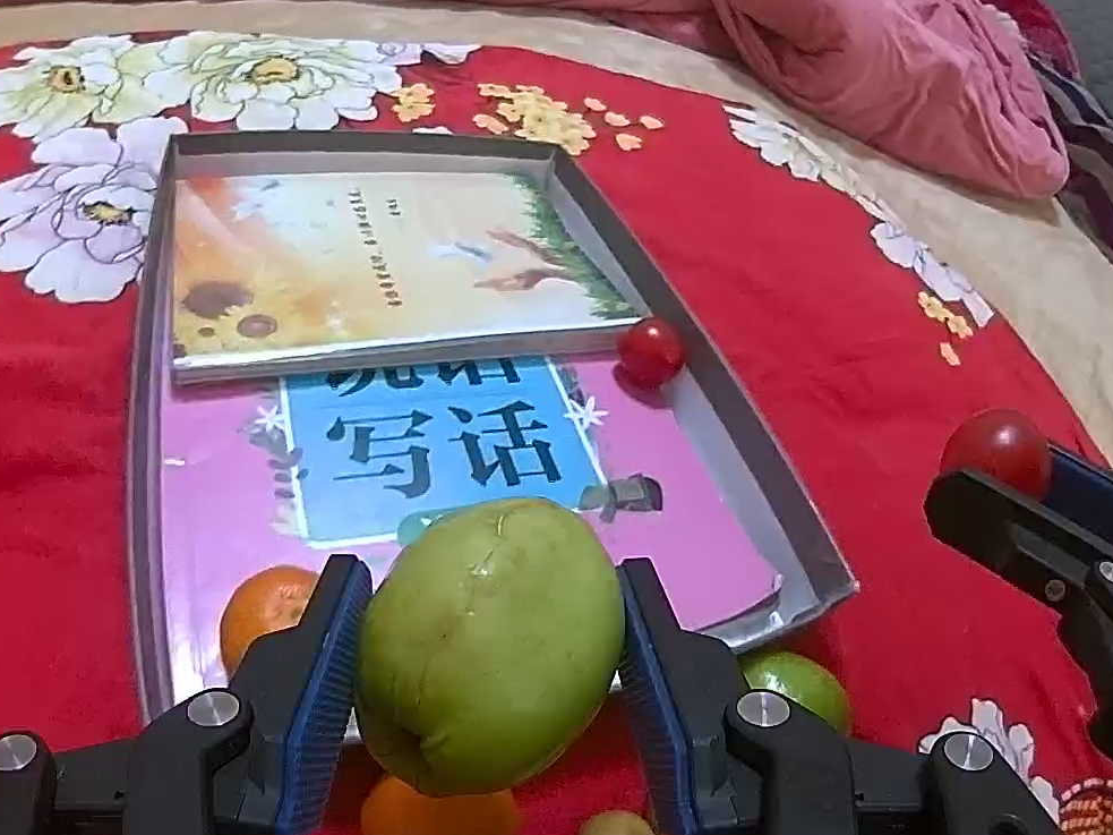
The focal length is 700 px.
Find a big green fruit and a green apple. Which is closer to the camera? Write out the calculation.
Big green fruit: at (495, 623), depth ≈ 8.9 cm
Green apple: at (796, 670), depth ≈ 19.6 cm
Comparison: 8.9 < 19.6
Closer: big green fruit
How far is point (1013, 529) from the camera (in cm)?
11.9
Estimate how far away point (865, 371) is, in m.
0.354
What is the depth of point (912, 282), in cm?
42.2
